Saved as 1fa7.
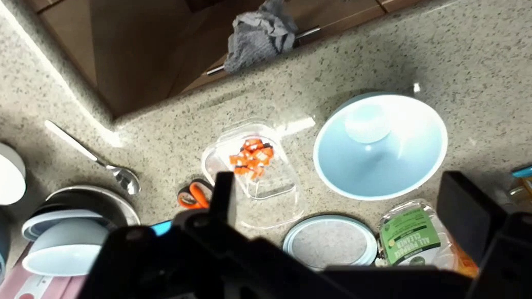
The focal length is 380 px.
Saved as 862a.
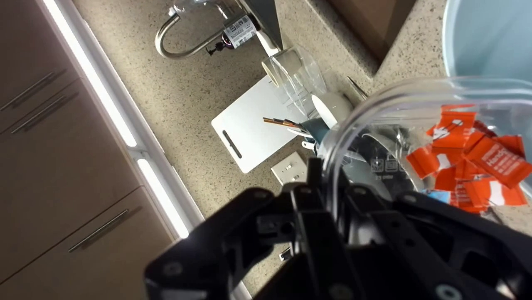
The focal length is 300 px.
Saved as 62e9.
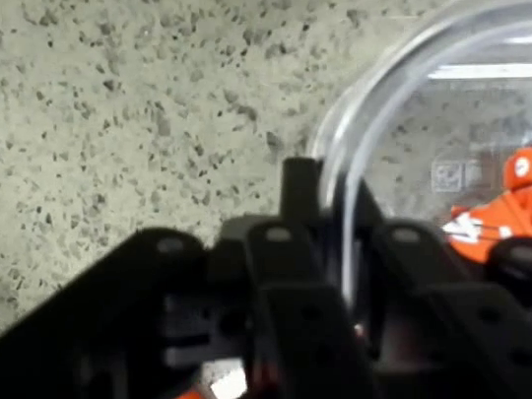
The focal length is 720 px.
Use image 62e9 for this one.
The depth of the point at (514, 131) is 24.4cm.
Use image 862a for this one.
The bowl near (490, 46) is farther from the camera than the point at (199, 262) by 9.3cm.
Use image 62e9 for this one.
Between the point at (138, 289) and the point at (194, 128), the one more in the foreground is the point at (138, 289).
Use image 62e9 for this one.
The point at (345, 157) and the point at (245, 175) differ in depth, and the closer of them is the point at (345, 157).
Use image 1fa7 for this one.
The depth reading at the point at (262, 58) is 60.5cm.
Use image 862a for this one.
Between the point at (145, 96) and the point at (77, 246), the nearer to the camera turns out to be the point at (77, 246).
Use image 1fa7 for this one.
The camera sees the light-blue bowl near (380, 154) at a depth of 59.7cm.
